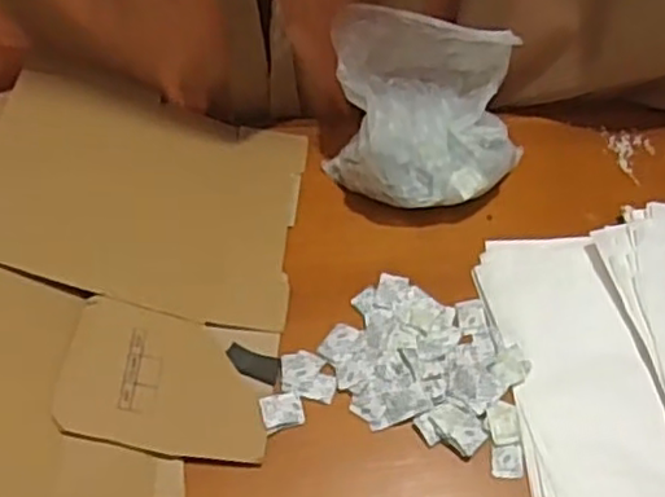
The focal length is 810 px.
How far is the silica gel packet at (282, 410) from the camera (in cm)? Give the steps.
Edges: (261, 416), (303, 405)
Physical size ~ 3.9 cm
Apparent size = sqrt((303 - 261)**2 + (416 - 405)**2) = 43 px
Depth = focal length * physical size / apparent size = 810 * 3.9 / 43 = 73.5 cm
